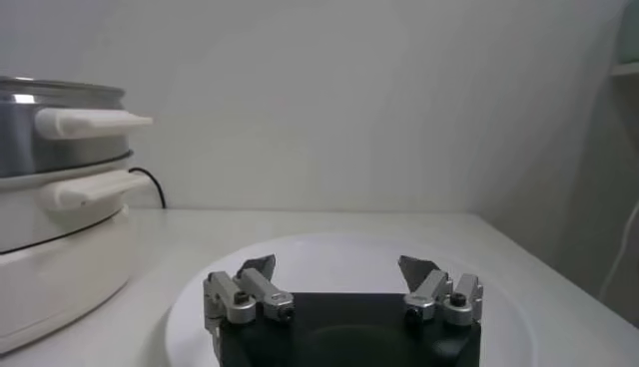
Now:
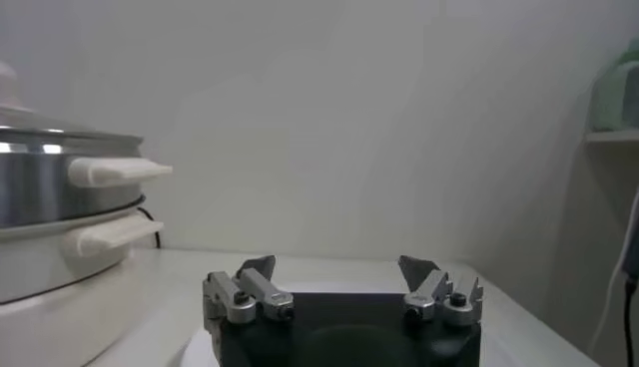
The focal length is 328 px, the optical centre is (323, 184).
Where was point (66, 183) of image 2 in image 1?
[35, 135]
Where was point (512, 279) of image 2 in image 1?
[523, 228]
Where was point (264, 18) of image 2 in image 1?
out of view
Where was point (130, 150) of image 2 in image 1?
[109, 102]
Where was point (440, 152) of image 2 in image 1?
[447, 96]
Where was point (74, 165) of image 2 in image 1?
[41, 115]
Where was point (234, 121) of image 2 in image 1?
[227, 74]
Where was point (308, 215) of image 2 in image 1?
[309, 170]
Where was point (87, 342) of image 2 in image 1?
[83, 293]
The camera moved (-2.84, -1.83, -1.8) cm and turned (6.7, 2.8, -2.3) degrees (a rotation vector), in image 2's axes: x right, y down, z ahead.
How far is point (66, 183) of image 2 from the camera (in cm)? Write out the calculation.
Same point in image 1: (35, 135)
Lens distortion: small
Without the rotation = (35, 135) rotated by (-6.7, -2.8, 2.3) degrees = (11, 160)
Shift in x = 11 - 66 = -55 px
Pixels from centre = 11 - 323 = -312 px
Depth = (focal length * move right - pixels from centre * move ahead) / shift = (328 * (-2.84) - (-312) * (-1.8)) / (-55) = (-931.52 - 561.6) / (-55) = -1493.12 / (-55) = 27.1 cm
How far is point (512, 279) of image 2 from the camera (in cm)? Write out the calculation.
Same point in image 1: (523, 228)
Lens distortion: small
Without the rotation = (523, 228) rotated by (-6.7, -2.8, 2.3) degrees = (503, 274)
Shift in x = 503 - 512 = -9 px, too small to triangulate
Estimated depth: about 68.5 cm
